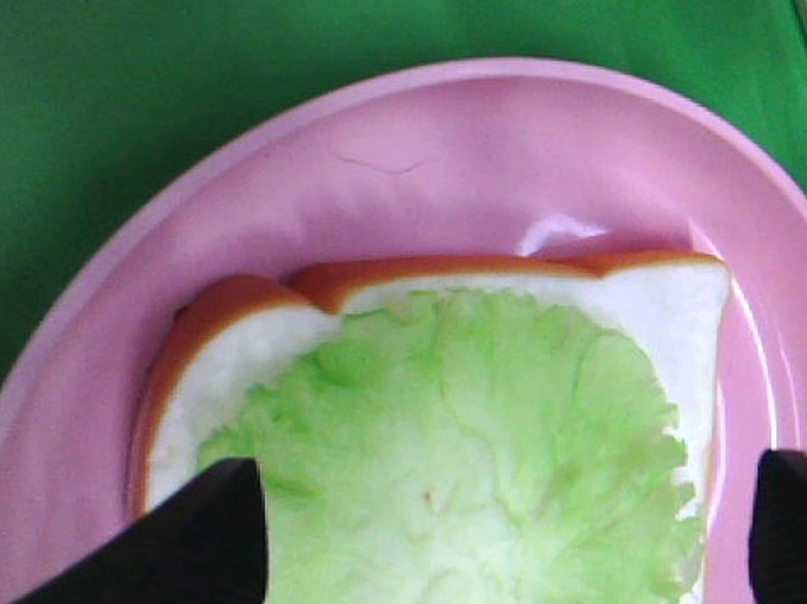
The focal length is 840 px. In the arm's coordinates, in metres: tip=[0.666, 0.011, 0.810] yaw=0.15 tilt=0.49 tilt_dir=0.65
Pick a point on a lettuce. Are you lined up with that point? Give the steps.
Lettuce: pixel (469, 457)
Where the gripper would land: (394, 422)
Gap right in the image ≈ 0.016 m
Gap up in the image ≈ -0.008 m
Image right, in the arm's axes = (cos(yaw), sin(yaw)) = (cos(0.15), sin(0.15)) = (0.989, 0.149)
Image up, in the arm's axes = (-sin(yaw), cos(yaw)) = (-0.149, 0.989)
Move = gap right × image right + gap up × image up = 0.016 × (0.989, 0.149) + (-0.008) × (-0.149, 0.989) = (0.017, -0.006) m
Goal = tip + move = (0.666, 0.011) + (0.017, -0.006) = (0.683, 0.005) m
Length of the move = √(0.017² + (-0.006)²) = 0.018 m
Lined up (within 0.02 m)? 0.018 < 0.02, so yes
